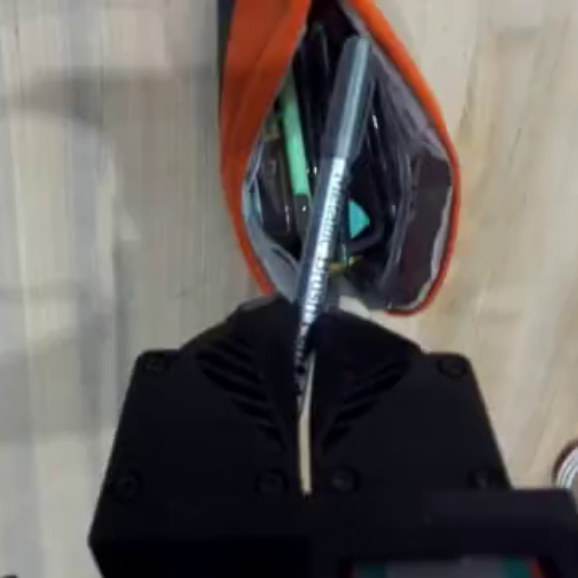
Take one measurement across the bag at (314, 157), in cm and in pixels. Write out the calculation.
Real size ≈ 11.5 cm
Opposite edges: (220, 157), (455, 157)
Size in the image = 455 − 220 = 235 px
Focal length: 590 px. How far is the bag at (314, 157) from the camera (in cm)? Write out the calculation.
Depth = focal length × real size ÷ size in the image = 590 × 11.5 ÷ 235 = 28.9 cm
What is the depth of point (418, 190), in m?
0.336
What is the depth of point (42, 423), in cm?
41.5
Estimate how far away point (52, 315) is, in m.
0.385
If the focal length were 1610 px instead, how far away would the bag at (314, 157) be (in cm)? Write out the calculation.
Depth = focal length × real size ÷ size in the image = 1610 × 11.5 ÷ 235 = 78.8 cm
